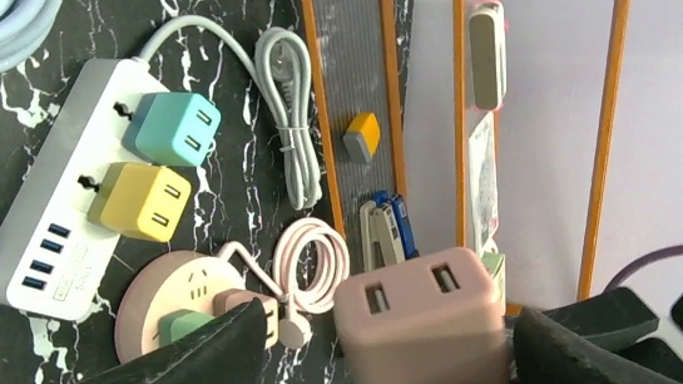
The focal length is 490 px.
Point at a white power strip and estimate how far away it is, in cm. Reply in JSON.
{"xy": [57, 254], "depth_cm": 27.2}
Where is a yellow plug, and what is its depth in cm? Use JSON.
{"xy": [140, 201], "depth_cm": 27.2}
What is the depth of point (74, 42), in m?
0.293
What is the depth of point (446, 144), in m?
0.737
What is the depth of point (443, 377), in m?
0.123
